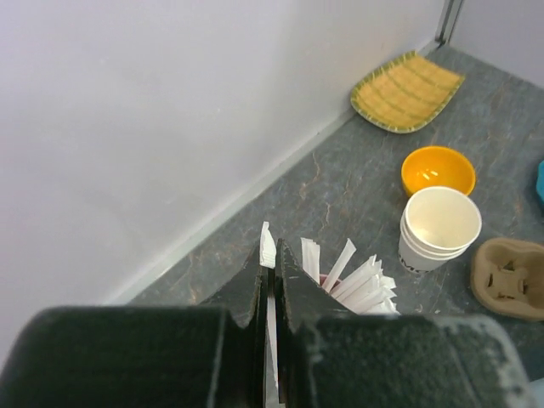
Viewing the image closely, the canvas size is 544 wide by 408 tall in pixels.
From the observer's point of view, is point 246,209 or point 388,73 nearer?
point 246,209

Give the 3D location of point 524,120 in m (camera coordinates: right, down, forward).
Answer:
(0.472, -0.161, 0.627)

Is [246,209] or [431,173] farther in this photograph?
[246,209]

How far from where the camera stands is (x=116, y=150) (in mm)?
419

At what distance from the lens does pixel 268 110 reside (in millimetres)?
561

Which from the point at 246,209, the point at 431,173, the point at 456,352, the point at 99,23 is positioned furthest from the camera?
the point at 246,209

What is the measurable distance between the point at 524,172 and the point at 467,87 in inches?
8.67

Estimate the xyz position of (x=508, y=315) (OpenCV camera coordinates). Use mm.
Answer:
(336, 161, 478)

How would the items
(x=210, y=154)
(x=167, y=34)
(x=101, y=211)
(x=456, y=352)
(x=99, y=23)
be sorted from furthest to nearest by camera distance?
(x=210, y=154) → (x=101, y=211) → (x=167, y=34) → (x=99, y=23) → (x=456, y=352)

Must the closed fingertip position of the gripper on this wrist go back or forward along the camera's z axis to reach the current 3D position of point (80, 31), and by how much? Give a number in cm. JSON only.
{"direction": "forward", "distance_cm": 16.7}

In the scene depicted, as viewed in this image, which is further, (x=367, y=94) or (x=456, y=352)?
(x=367, y=94)

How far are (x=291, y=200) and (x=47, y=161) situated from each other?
382mm

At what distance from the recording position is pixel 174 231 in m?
0.593

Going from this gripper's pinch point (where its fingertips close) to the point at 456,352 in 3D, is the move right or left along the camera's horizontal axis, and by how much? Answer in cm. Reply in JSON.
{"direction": "right", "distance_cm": 1.9}

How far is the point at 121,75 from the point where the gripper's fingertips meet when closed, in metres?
0.320

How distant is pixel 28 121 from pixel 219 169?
0.284m

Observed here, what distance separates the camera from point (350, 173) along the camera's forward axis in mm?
631

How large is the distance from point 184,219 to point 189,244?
5.2 cm

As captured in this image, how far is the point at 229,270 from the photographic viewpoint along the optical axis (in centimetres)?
57.5

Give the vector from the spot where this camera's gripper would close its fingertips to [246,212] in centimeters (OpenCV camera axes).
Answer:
(-5.4, -0.4, 47.6)

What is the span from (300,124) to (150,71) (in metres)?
0.323

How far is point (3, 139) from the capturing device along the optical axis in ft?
1.082

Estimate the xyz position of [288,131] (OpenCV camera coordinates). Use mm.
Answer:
(22, -140, 634)

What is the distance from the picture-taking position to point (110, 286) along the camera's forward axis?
1.859 ft

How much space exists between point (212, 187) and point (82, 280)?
9.98 inches

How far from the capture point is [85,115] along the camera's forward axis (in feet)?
1.205

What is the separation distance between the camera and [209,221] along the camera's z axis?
0.632m
